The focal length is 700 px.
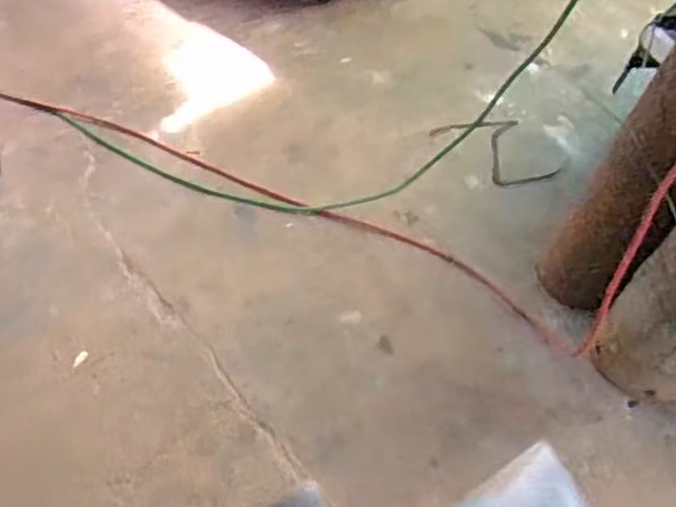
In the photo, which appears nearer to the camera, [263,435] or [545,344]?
[263,435]

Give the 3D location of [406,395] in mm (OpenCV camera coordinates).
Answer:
(149, 328, 1610)

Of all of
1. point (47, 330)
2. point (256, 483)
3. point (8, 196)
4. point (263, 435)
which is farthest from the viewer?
point (8, 196)

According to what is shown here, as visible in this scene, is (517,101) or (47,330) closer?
(47,330)

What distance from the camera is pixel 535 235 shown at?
202.6cm

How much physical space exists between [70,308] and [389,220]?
37.51 inches

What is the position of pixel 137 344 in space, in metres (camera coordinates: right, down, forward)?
(-0.512, 0.230, 1.700)

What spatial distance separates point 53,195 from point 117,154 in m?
0.257

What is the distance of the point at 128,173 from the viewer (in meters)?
2.104

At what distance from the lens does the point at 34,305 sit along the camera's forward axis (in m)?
1.756

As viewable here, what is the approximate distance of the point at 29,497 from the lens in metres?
1.498

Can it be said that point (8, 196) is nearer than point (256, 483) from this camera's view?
No

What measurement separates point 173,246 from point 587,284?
108.7 centimetres

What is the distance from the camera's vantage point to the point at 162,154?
85.89 inches

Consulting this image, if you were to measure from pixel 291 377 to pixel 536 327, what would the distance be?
0.638 metres

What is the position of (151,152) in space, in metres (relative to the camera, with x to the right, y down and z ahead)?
(-0.598, -0.317, 2.179)

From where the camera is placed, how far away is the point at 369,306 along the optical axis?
1820 mm

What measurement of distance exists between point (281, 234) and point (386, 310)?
359 millimetres

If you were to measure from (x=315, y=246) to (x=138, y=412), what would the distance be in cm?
65.2

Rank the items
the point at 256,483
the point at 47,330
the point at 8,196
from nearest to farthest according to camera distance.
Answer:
1. the point at 256,483
2. the point at 47,330
3. the point at 8,196

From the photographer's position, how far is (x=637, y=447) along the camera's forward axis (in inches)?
68.21

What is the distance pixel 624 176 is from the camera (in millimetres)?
1809

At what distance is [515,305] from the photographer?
1883 millimetres
